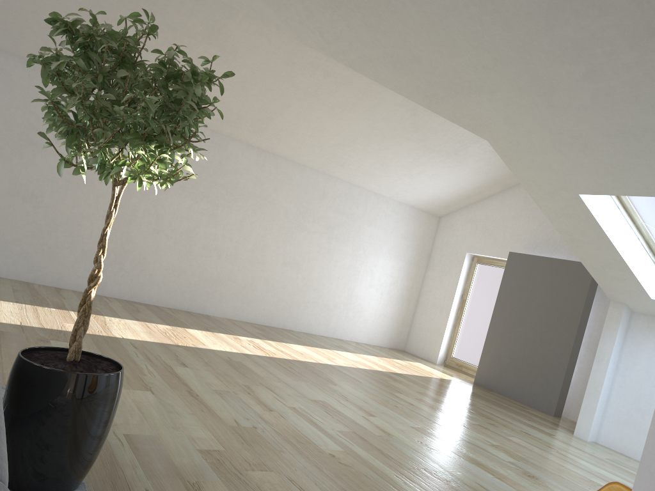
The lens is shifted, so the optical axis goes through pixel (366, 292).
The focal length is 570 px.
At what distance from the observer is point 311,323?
10.1 m

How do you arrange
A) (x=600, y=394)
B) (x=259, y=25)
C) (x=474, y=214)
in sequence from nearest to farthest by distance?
(x=259, y=25), (x=600, y=394), (x=474, y=214)

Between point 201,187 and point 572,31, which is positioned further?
point 201,187

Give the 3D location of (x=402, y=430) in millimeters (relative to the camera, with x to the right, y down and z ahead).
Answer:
(310, 1214, 4993)

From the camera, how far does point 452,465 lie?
14.3 feet

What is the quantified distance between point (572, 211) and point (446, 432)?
8.22 ft

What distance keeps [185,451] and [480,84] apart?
360 cm

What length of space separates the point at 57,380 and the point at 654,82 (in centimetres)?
381

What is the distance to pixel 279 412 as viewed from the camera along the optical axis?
4.52 m

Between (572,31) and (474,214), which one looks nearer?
(572,31)

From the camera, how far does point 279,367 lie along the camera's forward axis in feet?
20.7

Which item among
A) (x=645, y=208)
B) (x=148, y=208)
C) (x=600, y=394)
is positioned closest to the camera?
(x=645, y=208)

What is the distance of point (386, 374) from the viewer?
7.78 m

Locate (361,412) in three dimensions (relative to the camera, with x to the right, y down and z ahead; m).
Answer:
(-0.05, 1.11, 5.25)

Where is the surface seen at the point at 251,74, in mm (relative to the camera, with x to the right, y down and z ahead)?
(-1479, -2788, 7253)

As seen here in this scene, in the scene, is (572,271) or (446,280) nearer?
(572,271)

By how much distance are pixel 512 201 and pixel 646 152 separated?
5645 mm

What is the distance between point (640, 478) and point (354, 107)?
24.5 feet

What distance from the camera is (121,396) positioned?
12.7ft

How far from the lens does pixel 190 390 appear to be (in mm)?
4473

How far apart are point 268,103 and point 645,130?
207 inches

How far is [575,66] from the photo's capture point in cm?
395

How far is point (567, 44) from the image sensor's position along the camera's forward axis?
381cm
